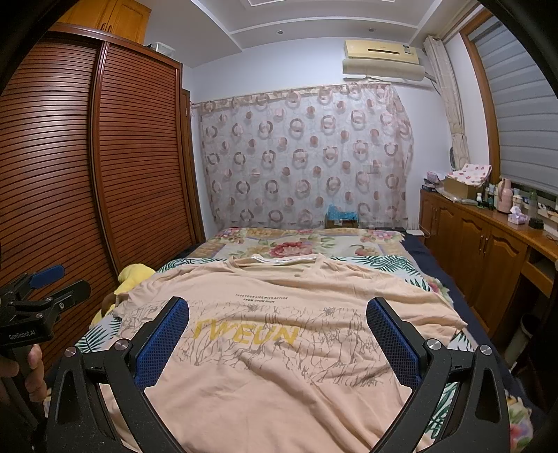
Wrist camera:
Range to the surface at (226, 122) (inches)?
I'd estimate 80.9 in.
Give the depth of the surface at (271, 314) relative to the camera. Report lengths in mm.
The surface at (271, 314) sits about 356 mm away.
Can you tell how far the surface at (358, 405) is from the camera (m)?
Close to 0.165 m.
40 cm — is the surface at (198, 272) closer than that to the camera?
Nope
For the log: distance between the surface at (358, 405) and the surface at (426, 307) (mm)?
It comes to 225 mm.
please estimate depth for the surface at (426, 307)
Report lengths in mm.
The camera is 302 mm from the surface at (426, 307).
